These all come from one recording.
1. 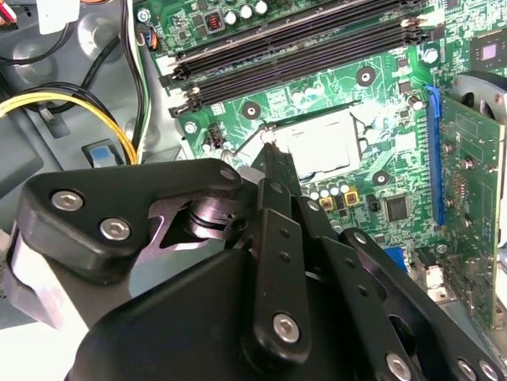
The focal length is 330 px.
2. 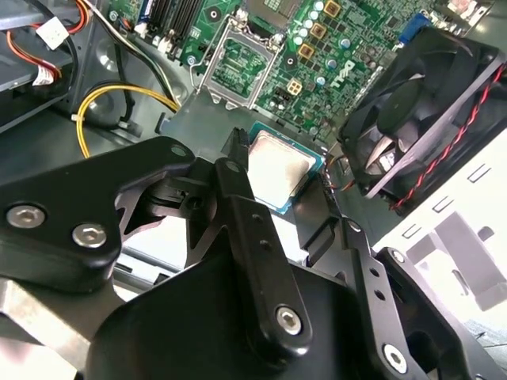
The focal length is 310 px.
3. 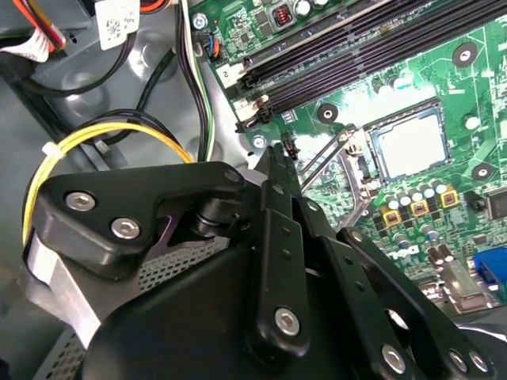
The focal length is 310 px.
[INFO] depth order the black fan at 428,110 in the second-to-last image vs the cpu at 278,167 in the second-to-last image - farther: black fan
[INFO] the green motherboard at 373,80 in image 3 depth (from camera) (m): 0.173
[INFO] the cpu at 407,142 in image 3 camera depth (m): 0.183
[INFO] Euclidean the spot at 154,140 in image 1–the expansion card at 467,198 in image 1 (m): 0.210
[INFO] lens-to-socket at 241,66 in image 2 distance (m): 0.282
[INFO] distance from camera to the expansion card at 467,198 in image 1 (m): 0.195
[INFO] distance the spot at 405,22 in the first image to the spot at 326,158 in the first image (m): 0.093
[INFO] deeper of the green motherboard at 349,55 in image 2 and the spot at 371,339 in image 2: green motherboard at 349,55 in image 2
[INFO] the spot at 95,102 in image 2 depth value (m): 0.322
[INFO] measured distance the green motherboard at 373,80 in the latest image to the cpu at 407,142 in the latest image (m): 0.043
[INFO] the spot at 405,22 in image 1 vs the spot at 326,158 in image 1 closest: spot at 405,22 in image 1
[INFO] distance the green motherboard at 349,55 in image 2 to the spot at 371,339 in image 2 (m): 0.257
